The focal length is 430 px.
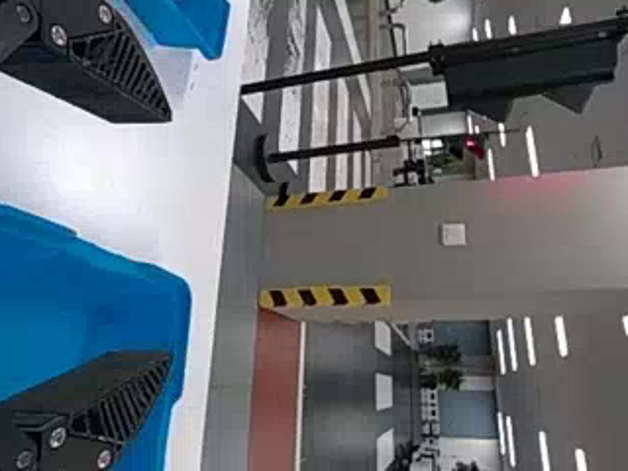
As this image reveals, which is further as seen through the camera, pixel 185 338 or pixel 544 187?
pixel 544 187

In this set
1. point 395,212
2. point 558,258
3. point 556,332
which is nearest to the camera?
point 558,258

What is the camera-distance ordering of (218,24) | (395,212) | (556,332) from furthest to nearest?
1. (556,332)
2. (395,212)
3. (218,24)

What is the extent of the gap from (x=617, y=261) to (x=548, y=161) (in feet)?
14.66

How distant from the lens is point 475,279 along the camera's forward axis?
2.25 m

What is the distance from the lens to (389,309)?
2.57m

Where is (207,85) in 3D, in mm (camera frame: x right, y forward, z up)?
(-168, 671, 236)

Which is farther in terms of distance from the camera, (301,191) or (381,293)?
(301,191)

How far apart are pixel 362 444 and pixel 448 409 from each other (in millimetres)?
9666

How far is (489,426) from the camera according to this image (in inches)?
514.05

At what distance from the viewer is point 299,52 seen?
375.0cm

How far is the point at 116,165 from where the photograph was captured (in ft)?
1.56

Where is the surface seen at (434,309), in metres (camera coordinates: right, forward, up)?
(0.725, 2.542, -0.442)

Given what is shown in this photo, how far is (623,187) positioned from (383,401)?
578.4 centimetres

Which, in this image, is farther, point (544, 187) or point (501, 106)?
point (544, 187)

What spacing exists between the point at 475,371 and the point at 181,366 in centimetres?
1443.5

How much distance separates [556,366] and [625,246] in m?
5.10

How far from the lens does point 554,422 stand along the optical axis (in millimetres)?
6537

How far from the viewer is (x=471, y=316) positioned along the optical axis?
110.37 inches

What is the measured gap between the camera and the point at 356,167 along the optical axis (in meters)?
6.11

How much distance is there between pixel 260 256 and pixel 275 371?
0.81m

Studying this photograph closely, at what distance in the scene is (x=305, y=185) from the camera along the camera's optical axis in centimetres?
374.6

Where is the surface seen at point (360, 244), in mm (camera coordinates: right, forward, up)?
(273, 2515, -52)
